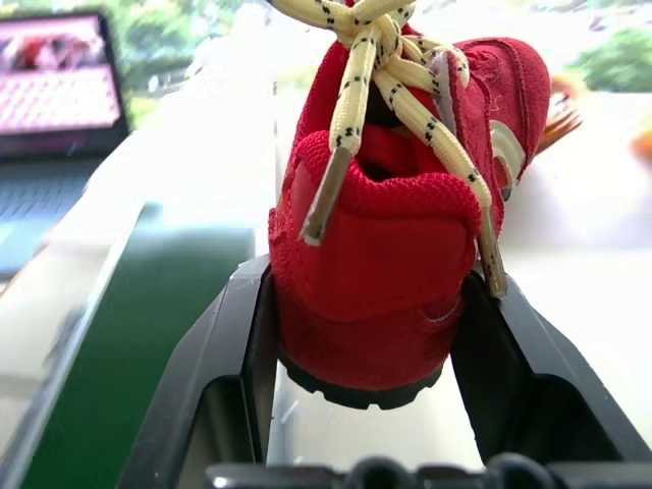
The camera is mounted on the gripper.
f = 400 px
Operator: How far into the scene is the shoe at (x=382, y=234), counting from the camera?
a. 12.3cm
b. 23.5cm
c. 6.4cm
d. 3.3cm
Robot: c
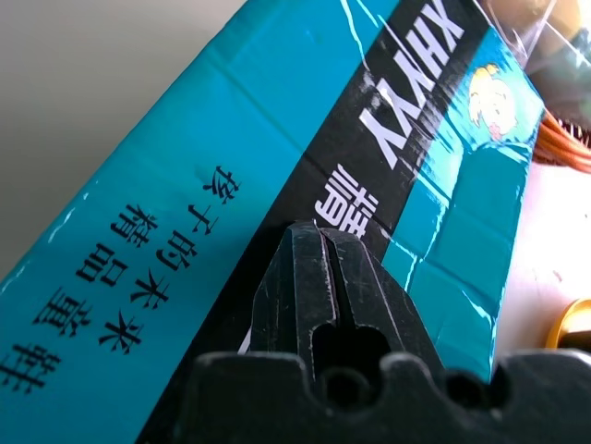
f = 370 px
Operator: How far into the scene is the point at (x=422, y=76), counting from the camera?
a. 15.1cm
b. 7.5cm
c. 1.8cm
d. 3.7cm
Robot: a
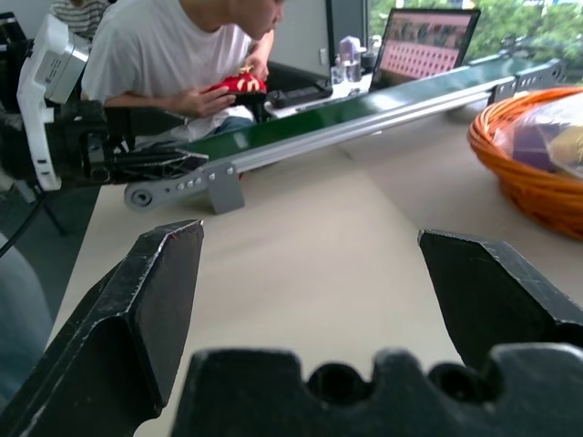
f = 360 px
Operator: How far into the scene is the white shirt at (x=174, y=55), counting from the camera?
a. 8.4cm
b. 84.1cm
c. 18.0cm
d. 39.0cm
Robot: b
